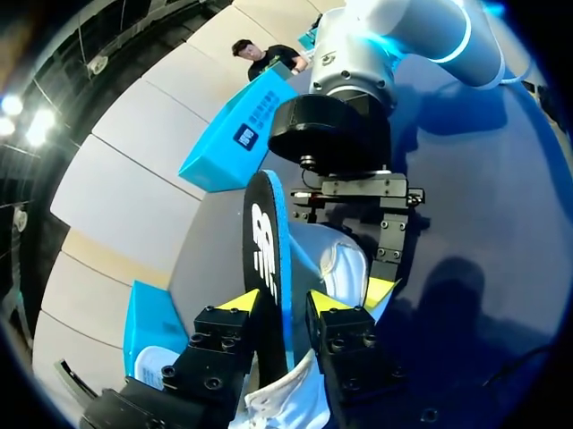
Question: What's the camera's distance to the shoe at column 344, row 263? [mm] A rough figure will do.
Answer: roughly 112 millimeters

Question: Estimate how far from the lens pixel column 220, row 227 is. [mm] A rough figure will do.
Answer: roughly 458 millimeters

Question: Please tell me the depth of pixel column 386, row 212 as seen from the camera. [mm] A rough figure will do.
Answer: roughly 127 millimeters

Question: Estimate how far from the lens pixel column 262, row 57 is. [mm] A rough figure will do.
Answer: roughly 1342 millimeters

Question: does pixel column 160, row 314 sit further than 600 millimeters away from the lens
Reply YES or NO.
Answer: NO

